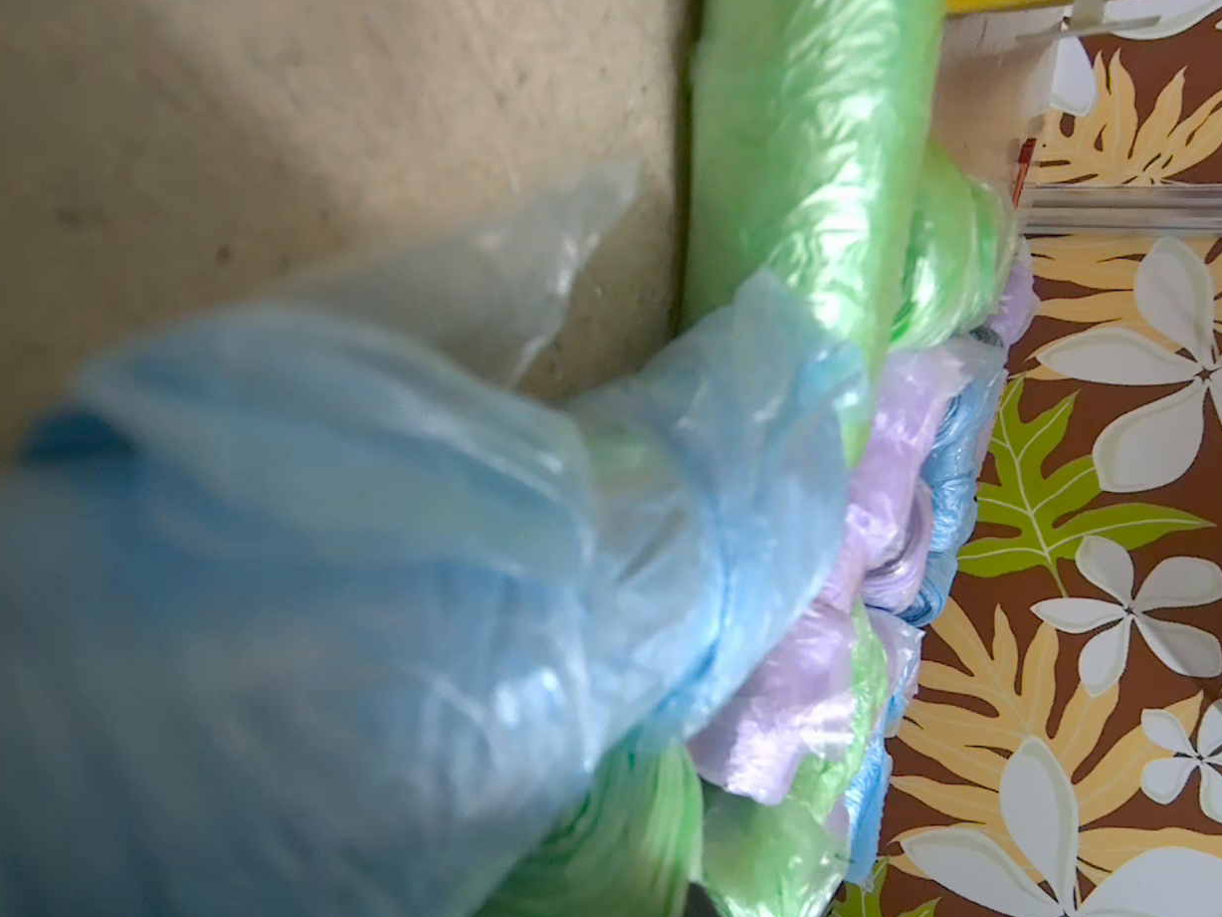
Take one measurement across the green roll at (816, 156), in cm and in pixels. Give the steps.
Physical size ≈ 3.3 cm
Endpoints: (692, 139), (919, 171)
Apparent size = √((919 - 692)² + (171 - 139)²) = 229 px
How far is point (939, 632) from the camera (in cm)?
71.4
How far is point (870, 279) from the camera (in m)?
0.100
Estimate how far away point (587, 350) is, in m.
0.097
